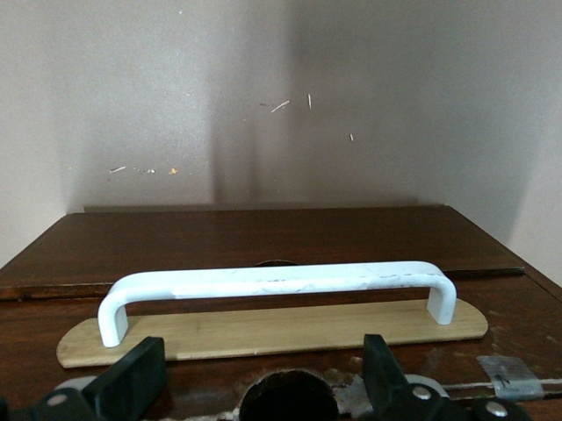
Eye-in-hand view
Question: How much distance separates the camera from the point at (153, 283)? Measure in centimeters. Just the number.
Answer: 14.5

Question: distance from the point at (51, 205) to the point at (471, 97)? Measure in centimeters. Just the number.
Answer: 36.2

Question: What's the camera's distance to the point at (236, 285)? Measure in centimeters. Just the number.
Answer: 14.6

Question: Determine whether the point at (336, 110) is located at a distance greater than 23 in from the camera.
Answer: No.

